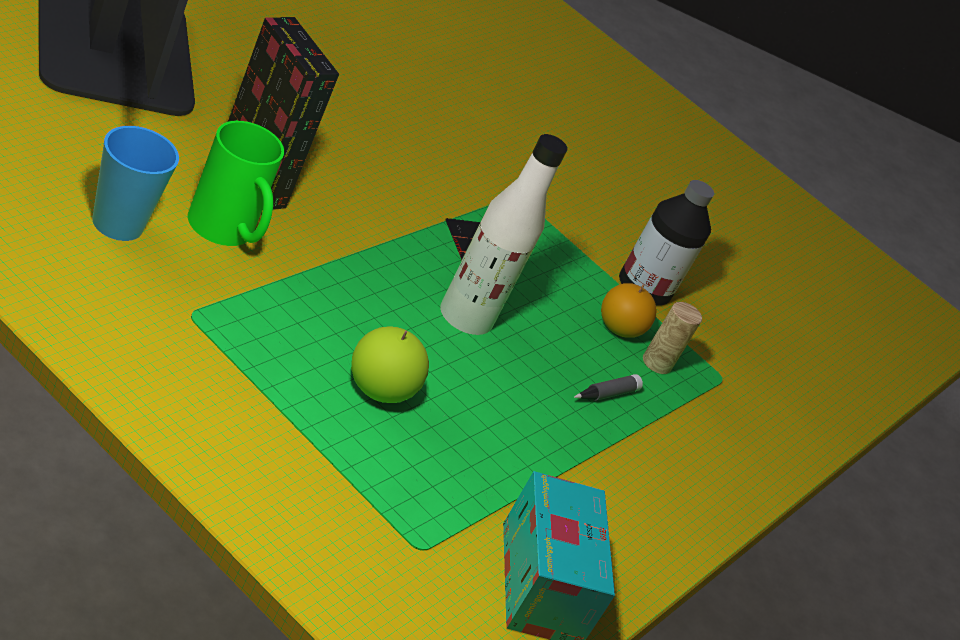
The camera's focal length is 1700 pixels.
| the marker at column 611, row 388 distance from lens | 177 cm |
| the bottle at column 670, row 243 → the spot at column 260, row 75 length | 49 cm |
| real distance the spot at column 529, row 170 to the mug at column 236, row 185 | 29 cm |
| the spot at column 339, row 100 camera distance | 201 cm |
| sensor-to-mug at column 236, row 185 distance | 168 cm |
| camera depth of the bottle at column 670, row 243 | 188 cm |
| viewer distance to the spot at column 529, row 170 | 166 cm |
